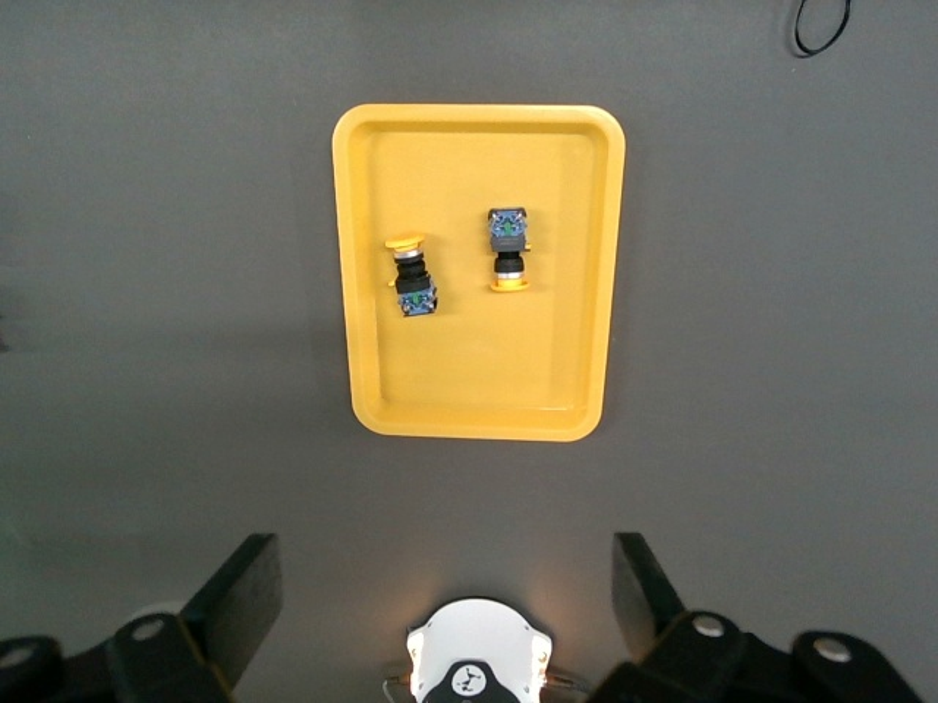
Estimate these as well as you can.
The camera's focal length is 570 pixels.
the yellow tray at (500, 365), width
a) 386 millimeters b) 264 millimeters
-> b
How far away from the viewer does the yellow tray at (500, 365) sit?
a) 614 millimeters b) 937 millimeters
-> a
